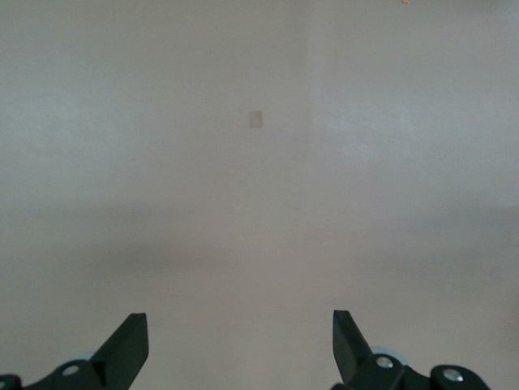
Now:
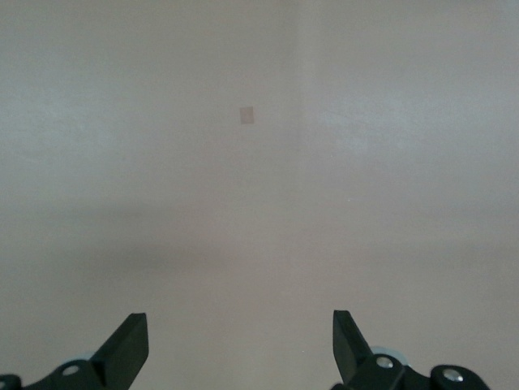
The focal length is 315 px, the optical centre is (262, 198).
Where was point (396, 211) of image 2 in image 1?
[400, 217]
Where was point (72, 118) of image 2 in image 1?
[83, 118]
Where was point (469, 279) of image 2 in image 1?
[471, 286]
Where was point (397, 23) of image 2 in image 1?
[406, 32]
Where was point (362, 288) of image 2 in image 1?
[366, 293]
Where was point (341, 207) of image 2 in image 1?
[347, 212]
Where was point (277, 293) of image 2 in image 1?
[281, 296]
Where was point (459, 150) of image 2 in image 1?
[464, 158]
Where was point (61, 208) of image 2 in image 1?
[69, 207]
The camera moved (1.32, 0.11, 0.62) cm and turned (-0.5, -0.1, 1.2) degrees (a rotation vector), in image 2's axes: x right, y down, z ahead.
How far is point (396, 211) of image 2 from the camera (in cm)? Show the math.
Same point in image 1: (400, 217)
Lens distortion: small
Corrected for the turn = (400, 217) rotated by (0.5, 0.1, -1.2) degrees = (401, 211)
Parallax in x = 401 - 396 = 5 px, too small to triangulate
Estimated depth ≈ 59.4 cm
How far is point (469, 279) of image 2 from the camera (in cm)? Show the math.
Same point in image 1: (471, 286)
Lens distortion: small
Corrected for the turn = (471, 286) rotated by (0.5, 0.1, -1.2) degrees = (473, 279)
Parallax in x = 473 - 469 = 4 px, too small to triangulate
Estimated depth ≈ 62.2 cm
